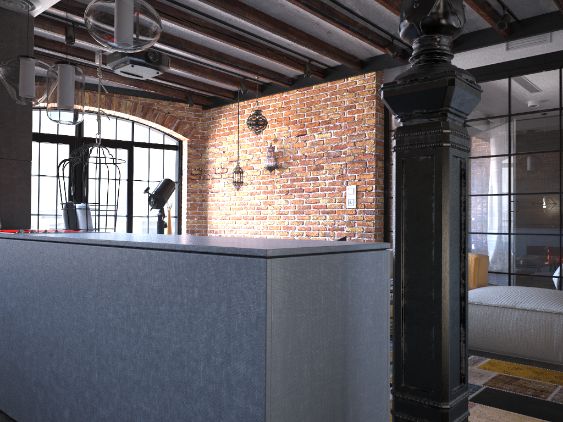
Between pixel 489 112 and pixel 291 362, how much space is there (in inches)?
168

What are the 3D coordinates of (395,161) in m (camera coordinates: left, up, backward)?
(-0.30, 0.14, -1.27)

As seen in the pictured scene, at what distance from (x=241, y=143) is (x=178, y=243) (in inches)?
212

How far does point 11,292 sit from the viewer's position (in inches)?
87.5

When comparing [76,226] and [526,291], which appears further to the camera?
[76,226]

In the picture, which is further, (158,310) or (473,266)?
(473,266)

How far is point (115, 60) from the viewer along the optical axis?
4.00m

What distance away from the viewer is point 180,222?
7319 millimetres

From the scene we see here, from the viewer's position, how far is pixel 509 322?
333 cm

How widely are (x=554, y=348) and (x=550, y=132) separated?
213 cm

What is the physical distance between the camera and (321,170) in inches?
229

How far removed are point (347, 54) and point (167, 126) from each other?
2.97m

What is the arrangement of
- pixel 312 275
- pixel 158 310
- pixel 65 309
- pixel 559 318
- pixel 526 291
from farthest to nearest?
pixel 526 291 > pixel 559 318 > pixel 65 309 > pixel 158 310 > pixel 312 275

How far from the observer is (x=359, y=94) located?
216 inches

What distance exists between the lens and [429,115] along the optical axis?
3.99 ft

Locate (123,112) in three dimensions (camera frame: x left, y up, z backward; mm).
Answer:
(2165, 1395, -6677)

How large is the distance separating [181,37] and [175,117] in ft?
7.76

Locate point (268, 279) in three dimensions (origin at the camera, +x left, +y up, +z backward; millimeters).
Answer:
(31, -158, -1181)

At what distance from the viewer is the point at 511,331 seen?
3.32 meters

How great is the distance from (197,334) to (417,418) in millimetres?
613

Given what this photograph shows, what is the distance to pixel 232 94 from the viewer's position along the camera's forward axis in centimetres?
675

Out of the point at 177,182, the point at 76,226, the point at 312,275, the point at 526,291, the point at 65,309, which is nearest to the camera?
the point at 312,275

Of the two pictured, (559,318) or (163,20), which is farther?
(163,20)
